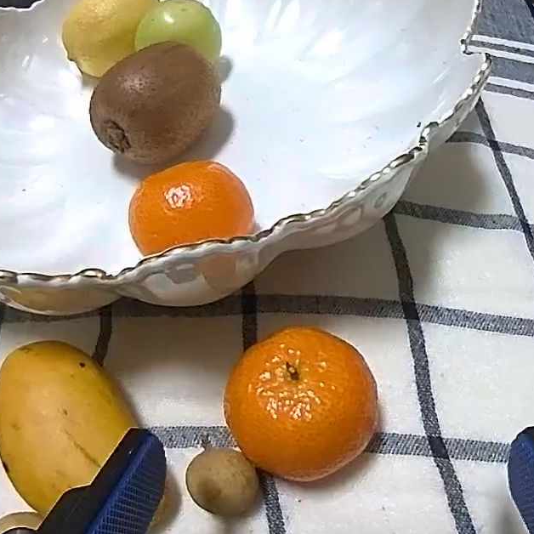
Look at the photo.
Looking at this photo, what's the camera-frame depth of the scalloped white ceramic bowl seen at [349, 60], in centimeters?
about 26.4 cm

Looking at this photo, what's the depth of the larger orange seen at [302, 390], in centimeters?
about 14.5 cm

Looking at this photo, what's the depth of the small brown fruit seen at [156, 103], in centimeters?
about 20.0 cm

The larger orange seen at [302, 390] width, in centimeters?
about 4.5 cm

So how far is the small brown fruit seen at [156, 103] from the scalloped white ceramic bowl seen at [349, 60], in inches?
about 4.5 in

